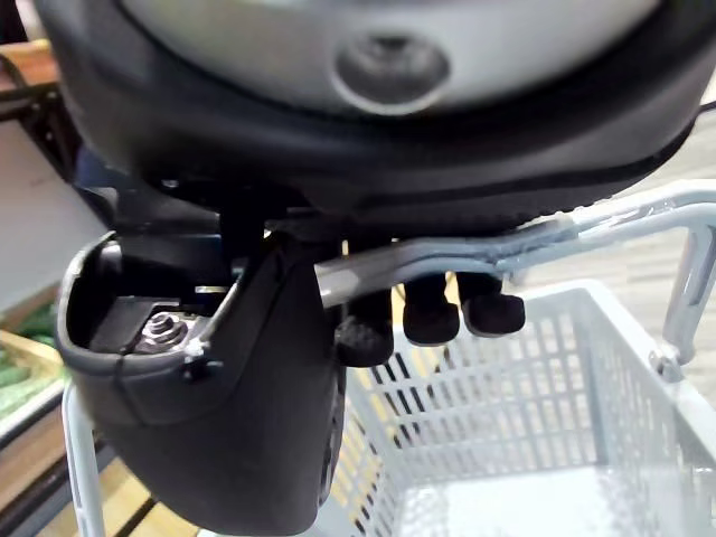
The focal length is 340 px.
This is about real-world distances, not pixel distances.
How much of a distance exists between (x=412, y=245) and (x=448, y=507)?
13.79 inches

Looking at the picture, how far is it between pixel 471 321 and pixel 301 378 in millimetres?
63

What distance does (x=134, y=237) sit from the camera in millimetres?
63

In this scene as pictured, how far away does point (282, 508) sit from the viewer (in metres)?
0.081

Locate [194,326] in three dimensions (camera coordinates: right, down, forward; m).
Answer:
(-0.028, 0.009, 0.056)

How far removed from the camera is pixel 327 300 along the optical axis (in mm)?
95

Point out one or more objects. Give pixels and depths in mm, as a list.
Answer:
- handle [448,256]: 92 mm

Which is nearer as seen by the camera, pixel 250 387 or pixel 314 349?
pixel 250 387

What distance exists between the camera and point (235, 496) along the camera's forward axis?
0.070m

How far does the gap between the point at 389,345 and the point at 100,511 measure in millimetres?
156

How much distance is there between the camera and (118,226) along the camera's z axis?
0.206 feet

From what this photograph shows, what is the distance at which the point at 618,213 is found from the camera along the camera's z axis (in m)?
0.092

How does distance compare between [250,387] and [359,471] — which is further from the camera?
[359,471]

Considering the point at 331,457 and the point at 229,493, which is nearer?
the point at 229,493

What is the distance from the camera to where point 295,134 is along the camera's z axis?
1.97 inches

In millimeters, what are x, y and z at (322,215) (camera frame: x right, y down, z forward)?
(-9, -13, 75)

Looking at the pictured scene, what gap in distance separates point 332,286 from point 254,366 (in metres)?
0.038

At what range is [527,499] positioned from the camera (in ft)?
1.058
